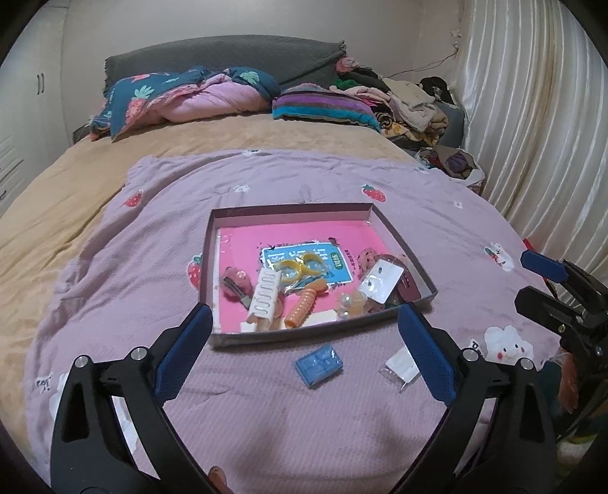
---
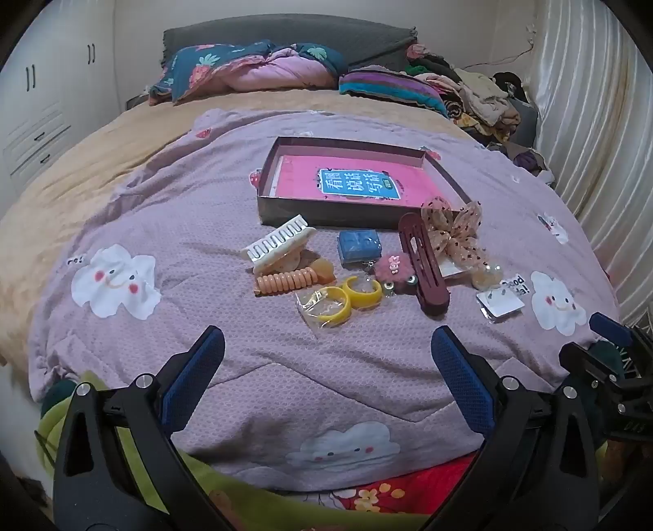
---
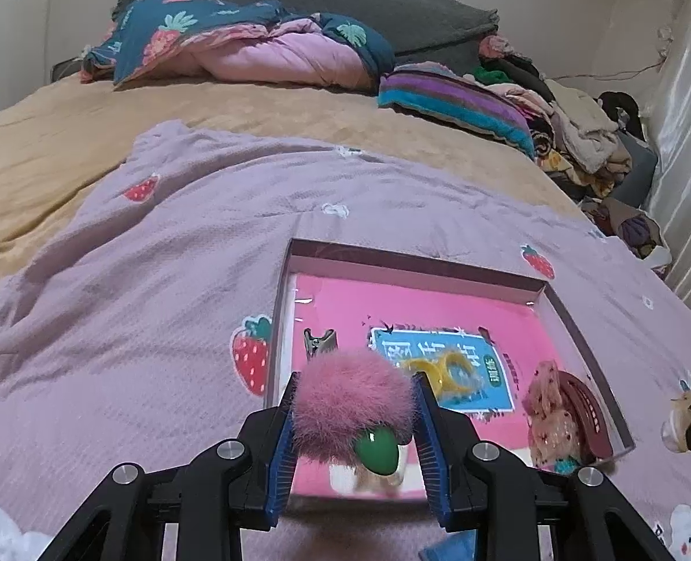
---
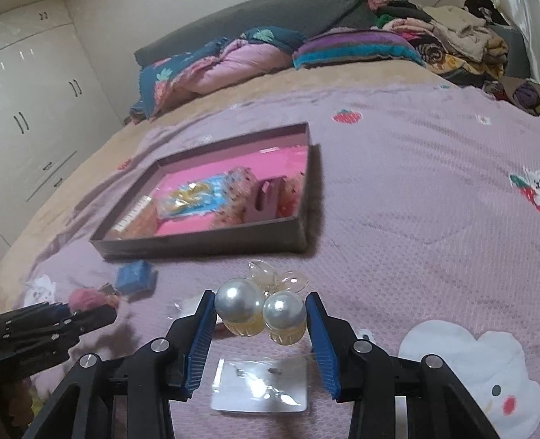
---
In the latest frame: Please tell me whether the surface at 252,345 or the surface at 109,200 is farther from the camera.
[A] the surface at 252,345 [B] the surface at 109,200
B
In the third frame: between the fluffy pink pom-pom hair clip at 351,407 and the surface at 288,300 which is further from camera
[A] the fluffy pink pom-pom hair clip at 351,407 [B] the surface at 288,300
B
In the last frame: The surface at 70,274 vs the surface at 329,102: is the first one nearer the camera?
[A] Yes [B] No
A
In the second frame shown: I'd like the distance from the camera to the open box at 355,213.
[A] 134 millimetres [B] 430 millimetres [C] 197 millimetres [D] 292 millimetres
D
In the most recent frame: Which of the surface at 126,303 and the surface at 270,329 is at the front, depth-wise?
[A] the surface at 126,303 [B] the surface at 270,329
B
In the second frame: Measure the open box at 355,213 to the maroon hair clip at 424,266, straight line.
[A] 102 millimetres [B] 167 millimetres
A
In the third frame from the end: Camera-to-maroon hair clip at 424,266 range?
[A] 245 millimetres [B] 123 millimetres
A
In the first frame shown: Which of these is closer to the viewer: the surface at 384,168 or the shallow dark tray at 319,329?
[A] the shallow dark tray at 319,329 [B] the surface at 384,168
A
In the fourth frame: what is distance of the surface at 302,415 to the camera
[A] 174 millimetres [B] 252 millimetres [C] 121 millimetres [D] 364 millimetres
C
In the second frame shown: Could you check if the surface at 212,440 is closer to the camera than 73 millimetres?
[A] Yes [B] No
B
